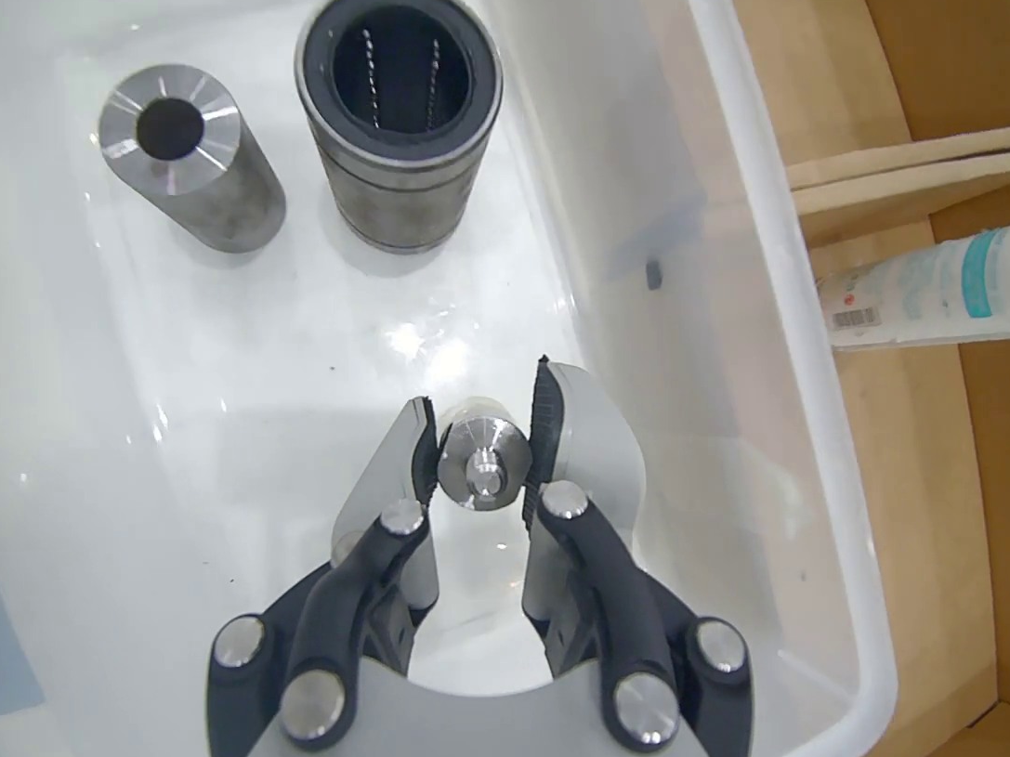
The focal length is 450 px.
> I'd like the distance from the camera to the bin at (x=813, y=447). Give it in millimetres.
101
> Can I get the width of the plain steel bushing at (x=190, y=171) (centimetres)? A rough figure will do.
4
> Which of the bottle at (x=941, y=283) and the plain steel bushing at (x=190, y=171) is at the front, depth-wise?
plain steel bushing
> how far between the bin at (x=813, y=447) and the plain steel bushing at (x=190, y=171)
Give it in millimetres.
175
